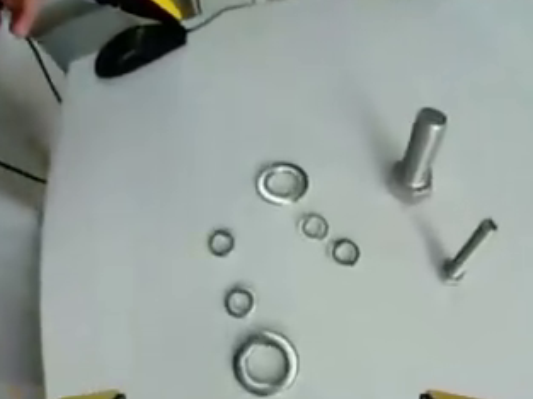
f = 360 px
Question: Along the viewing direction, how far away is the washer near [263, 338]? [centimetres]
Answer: The depth is 19.4 cm.

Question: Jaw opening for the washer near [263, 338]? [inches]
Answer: 1.3 in

